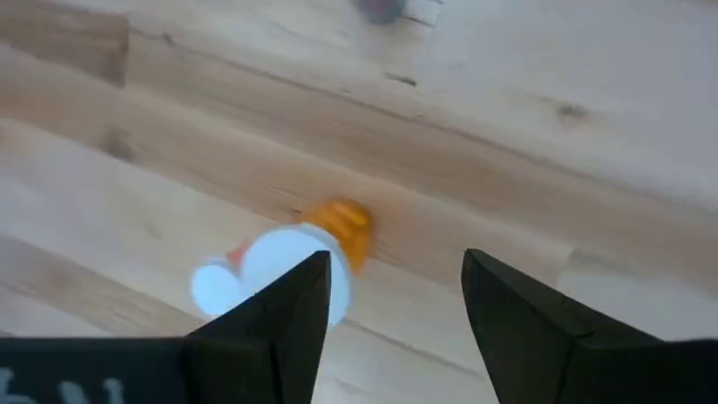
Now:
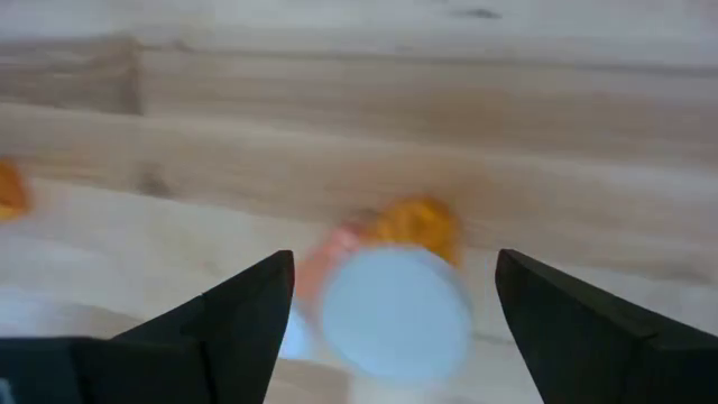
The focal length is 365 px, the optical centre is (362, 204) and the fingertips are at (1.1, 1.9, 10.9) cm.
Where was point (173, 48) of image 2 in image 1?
[162, 40]
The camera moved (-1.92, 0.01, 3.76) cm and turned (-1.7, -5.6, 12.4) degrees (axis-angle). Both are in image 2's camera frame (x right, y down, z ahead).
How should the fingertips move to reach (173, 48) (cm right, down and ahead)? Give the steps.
In image 1: (162, 40)
Lens distortion: small
Corrected for the turn = (162, 40) rotated by (1.7, 5.6, -12.4) degrees = (174, 77)
Disparity in y = 77 - 48 = 29 px
Pixels from centre = 77 - 204 = -127 px
Depth = (focal length * move down - pixels from centre * move ahead) / disparity = (365 * 0.01 - (-127) * 3.76) / 29 = (3.65 - (-477.52)) / 29 = 481.17 / 29 = 16.6 cm
Right of the camera = (x - centre x) * depth / focal length = (173 - 362) * 16.6 / 365 = -8.6 cm
Down from the camera = (y - centre y) * depth / focal length = (48 - 204) * 16.6 / 365 = -7.1 cm
Offset = (right, down, depth) - fingertips = (-8.6, -7.1, 16.6) - (1.1, 1.9, 10.9) = (-9.7, -9.0, 5.7) cm
Between the fingers? no
